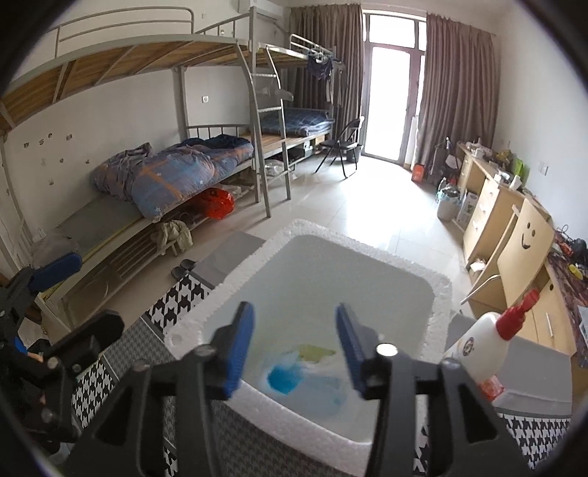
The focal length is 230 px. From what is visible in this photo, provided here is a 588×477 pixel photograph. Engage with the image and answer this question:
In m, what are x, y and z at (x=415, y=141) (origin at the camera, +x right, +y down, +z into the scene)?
(1.834, -1.656, 2.773)

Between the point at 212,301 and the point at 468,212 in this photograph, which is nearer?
the point at 212,301

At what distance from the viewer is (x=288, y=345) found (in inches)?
10.11

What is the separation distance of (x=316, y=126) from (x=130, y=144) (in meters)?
2.30

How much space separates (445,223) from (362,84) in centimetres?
236.5

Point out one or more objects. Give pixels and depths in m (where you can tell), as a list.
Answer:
- white foam box [437,294]: 0.160 m
- red cap [511,322]

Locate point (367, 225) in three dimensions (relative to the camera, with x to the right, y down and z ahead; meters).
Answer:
(0.637, -0.218, 1.889)

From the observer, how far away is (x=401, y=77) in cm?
236.3

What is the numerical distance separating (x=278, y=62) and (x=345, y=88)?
1.14 meters

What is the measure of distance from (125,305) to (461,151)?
3.80 metres

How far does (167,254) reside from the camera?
152.0 cm

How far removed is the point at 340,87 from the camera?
266.2 centimetres

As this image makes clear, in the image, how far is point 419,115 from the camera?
2.50 meters

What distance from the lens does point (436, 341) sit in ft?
0.42

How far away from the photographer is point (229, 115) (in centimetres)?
250.8

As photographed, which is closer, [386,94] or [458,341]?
[458,341]

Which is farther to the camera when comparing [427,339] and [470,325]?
[470,325]

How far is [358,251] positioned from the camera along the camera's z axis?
0.20m
